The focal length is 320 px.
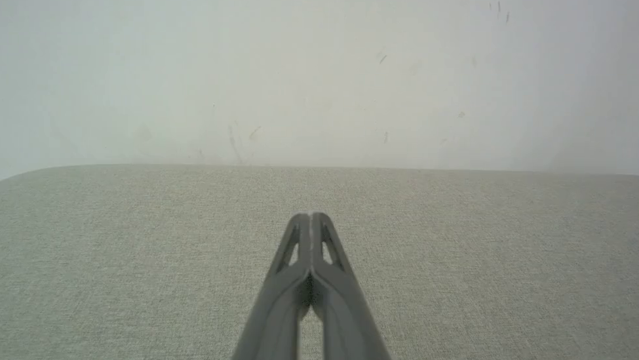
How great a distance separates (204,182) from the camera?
39.4 centimetres

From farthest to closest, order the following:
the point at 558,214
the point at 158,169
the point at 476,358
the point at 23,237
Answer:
the point at 158,169 → the point at 558,214 → the point at 23,237 → the point at 476,358

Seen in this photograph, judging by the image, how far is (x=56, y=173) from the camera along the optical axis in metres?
0.407

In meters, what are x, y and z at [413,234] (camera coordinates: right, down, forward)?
(0.089, 0.052, 0.309)

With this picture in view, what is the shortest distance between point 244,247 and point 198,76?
353mm

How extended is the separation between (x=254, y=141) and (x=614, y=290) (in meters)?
0.516

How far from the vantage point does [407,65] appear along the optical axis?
1.710ft

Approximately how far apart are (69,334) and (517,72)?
658mm

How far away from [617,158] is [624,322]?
23.18 inches

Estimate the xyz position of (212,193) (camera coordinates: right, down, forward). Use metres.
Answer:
(-0.123, 0.015, 0.368)

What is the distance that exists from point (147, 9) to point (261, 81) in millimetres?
190

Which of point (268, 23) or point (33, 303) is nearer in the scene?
point (33, 303)

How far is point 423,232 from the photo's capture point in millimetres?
312

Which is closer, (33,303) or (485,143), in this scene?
(33,303)

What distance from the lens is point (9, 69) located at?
49.2 centimetres

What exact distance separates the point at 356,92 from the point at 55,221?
439 mm

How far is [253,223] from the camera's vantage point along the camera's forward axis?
1.033 ft

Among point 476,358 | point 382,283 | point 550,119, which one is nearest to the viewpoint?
point 476,358

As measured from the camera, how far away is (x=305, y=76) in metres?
0.525

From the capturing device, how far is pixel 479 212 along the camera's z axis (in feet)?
1.154

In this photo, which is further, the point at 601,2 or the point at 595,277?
the point at 601,2

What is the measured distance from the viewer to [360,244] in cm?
29.2

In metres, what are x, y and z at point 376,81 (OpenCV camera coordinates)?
(0.094, -0.163, 0.534)
